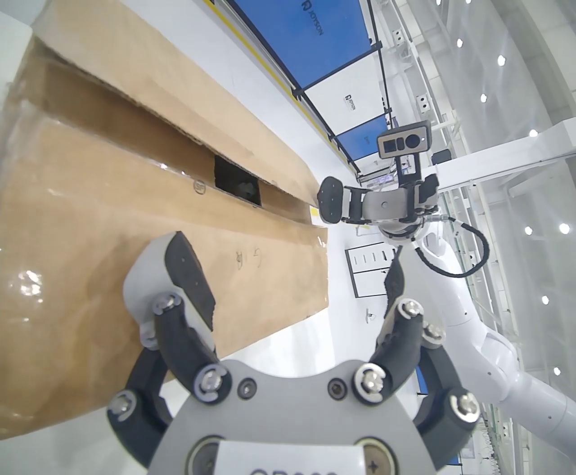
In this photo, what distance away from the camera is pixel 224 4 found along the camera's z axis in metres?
1.652

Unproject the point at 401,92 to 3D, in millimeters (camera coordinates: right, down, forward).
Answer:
(2722, -3620, 5182)

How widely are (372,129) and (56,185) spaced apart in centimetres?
436.2

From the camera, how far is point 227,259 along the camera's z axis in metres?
0.161

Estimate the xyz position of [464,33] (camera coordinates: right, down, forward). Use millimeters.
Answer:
(4059, -4836, 4451)

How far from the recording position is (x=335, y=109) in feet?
10.410

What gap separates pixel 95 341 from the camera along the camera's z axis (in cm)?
8.4

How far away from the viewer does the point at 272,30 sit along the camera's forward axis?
6.403 ft

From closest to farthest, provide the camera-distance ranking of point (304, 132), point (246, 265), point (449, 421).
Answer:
point (449, 421), point (246, 265), point (304, 132)

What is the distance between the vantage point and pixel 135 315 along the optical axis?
0.079 meters

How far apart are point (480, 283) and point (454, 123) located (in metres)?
4.150

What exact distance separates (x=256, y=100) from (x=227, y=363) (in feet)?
7.263

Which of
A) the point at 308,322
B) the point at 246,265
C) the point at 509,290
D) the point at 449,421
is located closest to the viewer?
the point at 449,421

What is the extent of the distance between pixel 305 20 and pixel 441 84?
528.4cm

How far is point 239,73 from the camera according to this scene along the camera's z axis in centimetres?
170.3

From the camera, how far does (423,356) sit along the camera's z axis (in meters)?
0.077

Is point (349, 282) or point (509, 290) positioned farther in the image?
point (509, 290)

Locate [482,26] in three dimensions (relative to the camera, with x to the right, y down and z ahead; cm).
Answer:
(412.7, -460.7, 397.2)

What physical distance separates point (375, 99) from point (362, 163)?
5.971 feet

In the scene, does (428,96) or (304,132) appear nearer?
(304,132)

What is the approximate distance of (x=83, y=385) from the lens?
0.257 ft

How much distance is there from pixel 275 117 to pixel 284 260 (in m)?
2.293

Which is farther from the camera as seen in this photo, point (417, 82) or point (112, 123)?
point (417, 82)
